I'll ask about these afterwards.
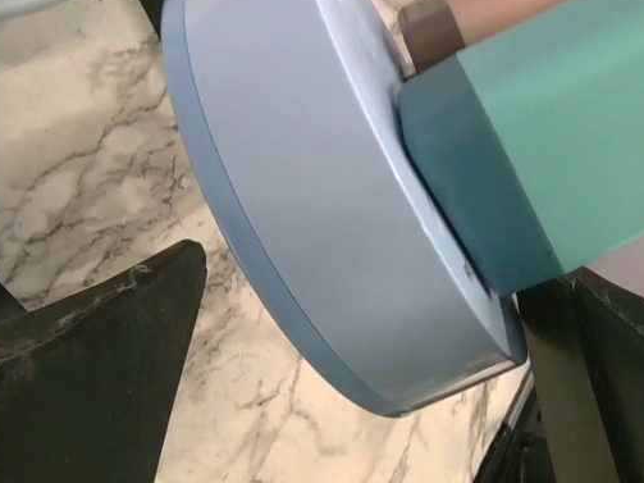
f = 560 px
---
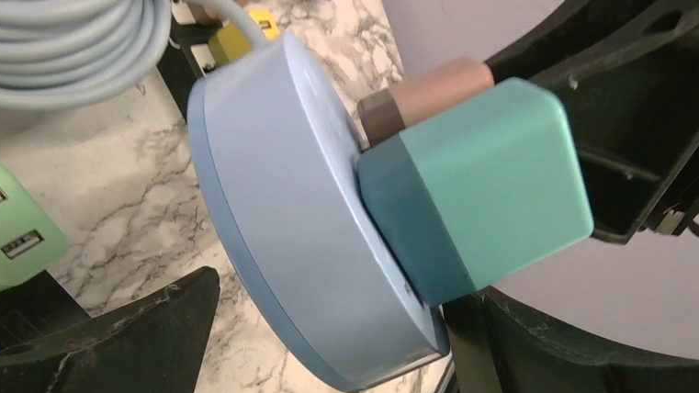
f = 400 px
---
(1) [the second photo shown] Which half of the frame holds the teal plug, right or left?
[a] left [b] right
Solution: [b]
